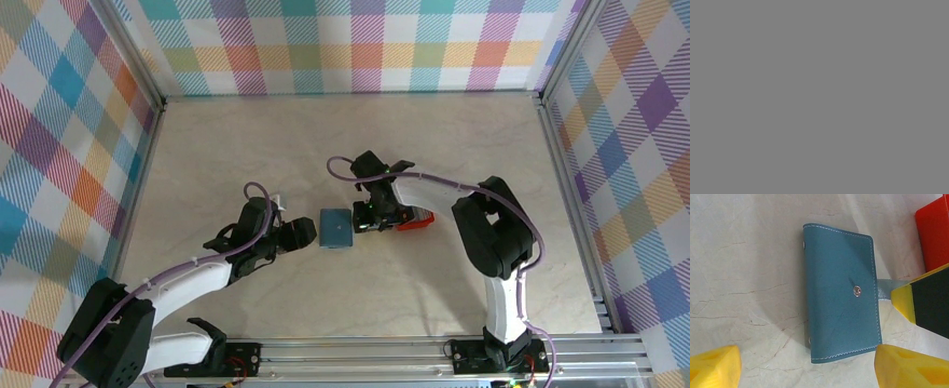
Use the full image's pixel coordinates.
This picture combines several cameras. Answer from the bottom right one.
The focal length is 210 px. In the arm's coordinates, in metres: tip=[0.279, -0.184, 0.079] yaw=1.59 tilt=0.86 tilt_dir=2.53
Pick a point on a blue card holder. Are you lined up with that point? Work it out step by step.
Blue card holder: at (841, 292)
Going straight down, the gripper lands at: (755, 344)
Offset right in the picture ≈ 0.063 m
Offset up in the picture ≈ 0.038 m
Picture right, in the arm's axes = (cos(yaw), sin(yaw)) = (cos(1.59), sin(1.59)) = (-0.019, 1.000)
Picture up, in the arm's axes = (-sin(yaw), cos(yaw)) = (-1.000, -0.019)
Move = offset right * picture right + offset up * picture up = 0.063 * (-0.019, 1.000) + 0.038 * (-1.000, -0.019) = (-0.039, 0.062) m
Goal = tip + move = (0.279, -0.184) + (-0.039, 0.062) = (0.240, -0.122) m
Distance to move = sqrt((-0.039)^2 + 0.062^2) = 0.073 m
Lined up (within 0.02 m)? 0.073 >= 0.02, so no
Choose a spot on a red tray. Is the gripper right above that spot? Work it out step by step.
Red tray: at (935, 235)
Going straight down, the gripper lands at: (755, 344)
Offset right in the picture ≈ 0.205 m
Offset up in the picture ≈ 0.114 m
Picture right, in the arm's axes = (cos(yaw), sin(yaw)) = (cos(1.59), sin(1.59)) = (-0.019, 1.000)
Picture up, in the arm's axes = (-sin(yaw), cos(yaw)) = (-1.000, -0.019)
Move = offset right * picture right + offset up * picture up = 0.205 * (-0.019, 1.000) + 0.114 * (-1.000, -0.019) = (-0.118, 0.203) m
Goal = tip + move = (0.279, -0.184) + (-0.118, 0.203) = (0.161, 0.019) m
Distance to move = sqrt((-0.118)^2 + 0.203^2) = 0.235 m
Lined up (within 0.02 m)? 0.235 >= 0.02, so no
